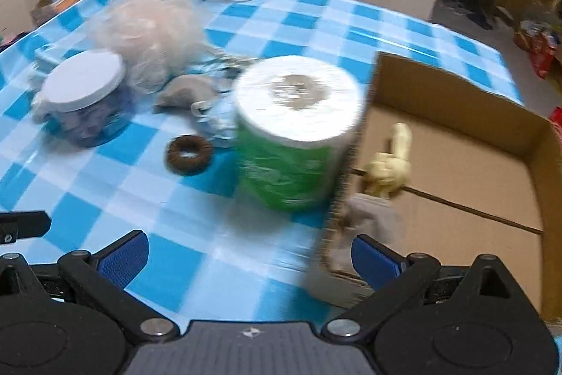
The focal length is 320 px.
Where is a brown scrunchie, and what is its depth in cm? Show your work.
Pixel: (189, 154)
Edges: (164, 152), (212, 158)
Size in the image = sqrt((212 - 164)^2 + (158 - 152)^2) = 48 px
Actual size ≈ 4.9 cm
Depth = focal length * actual size / size in the image = 320 * 4.9 / 48 = 32.7 cm
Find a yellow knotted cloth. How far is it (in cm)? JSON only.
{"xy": [388, 162], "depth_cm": 26.3}
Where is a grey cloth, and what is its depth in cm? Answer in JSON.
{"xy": [373, 215], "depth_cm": 23.3}
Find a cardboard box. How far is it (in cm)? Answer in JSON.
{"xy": [470, 100], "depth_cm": 29.7}
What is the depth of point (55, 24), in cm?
49.9
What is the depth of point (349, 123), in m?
0.215
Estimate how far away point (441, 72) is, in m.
0.293
